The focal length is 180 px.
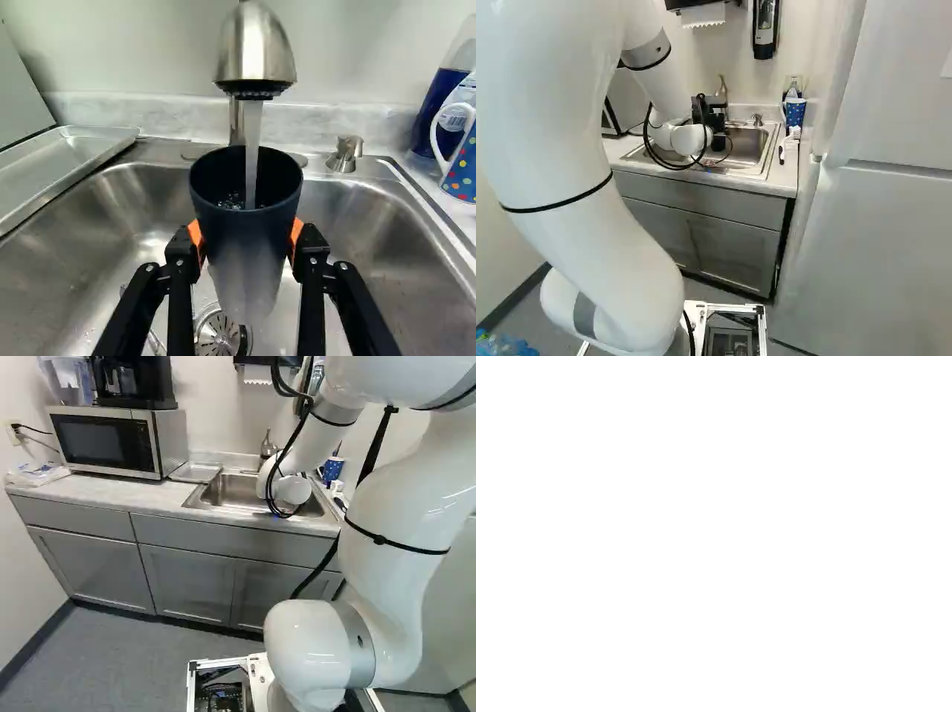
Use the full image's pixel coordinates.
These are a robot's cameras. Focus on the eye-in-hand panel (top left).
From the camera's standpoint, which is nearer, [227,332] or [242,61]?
[242,61]

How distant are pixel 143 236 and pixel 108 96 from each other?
0.34 metres

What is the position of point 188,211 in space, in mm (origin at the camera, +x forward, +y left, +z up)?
(402, 126, -62)

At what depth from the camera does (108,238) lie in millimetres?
347

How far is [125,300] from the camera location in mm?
98

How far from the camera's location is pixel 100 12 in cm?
34.0

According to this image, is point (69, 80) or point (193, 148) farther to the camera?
point (69, 80)

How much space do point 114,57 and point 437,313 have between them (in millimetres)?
698

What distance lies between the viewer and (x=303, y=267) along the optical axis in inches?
4.79

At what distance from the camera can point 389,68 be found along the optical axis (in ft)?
1.10

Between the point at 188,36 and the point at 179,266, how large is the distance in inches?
16.61

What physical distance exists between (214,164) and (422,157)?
40.1 centimetres

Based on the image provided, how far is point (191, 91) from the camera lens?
1.345 ft

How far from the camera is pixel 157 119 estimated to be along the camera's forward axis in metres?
0.43

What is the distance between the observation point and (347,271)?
0.11 meters

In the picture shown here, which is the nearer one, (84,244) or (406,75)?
(84,244)

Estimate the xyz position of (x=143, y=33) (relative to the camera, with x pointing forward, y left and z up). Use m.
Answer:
(0.355, 0.203, 0.306)
